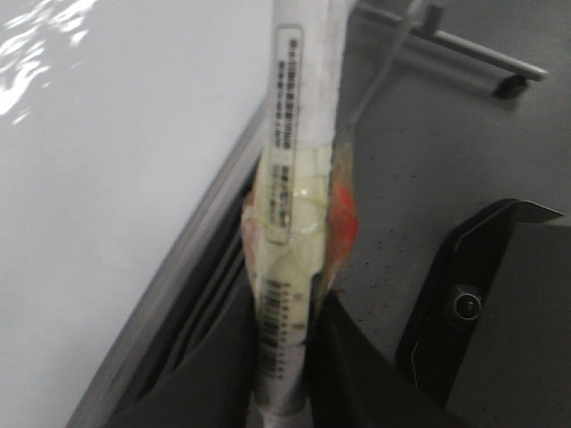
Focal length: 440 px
Measure the spot at pixel <48, 57> to the spot at pixel <164, 173>, straight line.
Options: 29 mm | 46 mm | 74 mm
74 mm
how far is the spot at pixel <30, 74> from the spot at pixel <409, 200> in real life
Options: 266 mm | 626 mm | 408 mm | 959 mm
959 mm
Between the spot at pixel <333, 305> and the spot at pixel <153, 174>, which is further from where the shot was taken?
Options: the spot at pixel <153, 174> | the spot at pixel <333, 305>
the spot at pixel <153, 174>
Please report the distance between the lens and the spot at pixel <30, 74>.
Options: 363 mm | 190 mm
190 mm
Which one is closer to the lens, the spot at pixel <376, 332> or the spot at pixel <48, 57>, in this image?
Options: the spot at pixel <48, 57> | the spot at pixel <376, 332>
the spot at pixel <48, 57>
I'm trying to tell which is farther from the camera, the spot at pixel <409, 200> or the spot at pixel <164, 173>.
Options: the spot at pixel <164, 173> | the spot at pixel <409, 200>
the spot at pixel <409, 200>
